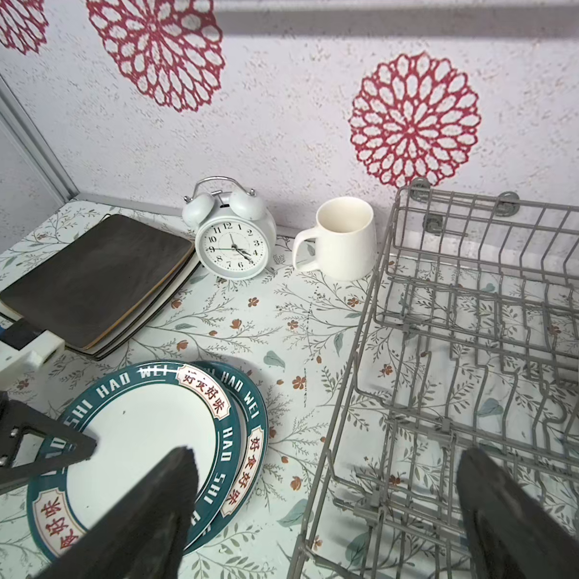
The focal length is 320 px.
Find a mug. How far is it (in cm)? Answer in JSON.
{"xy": [346, 242], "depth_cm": 43.5}
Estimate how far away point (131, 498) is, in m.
0.07
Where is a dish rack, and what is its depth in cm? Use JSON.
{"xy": [493, 268], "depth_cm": 49.2}
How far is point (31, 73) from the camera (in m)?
0.56
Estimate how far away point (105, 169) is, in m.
0.67
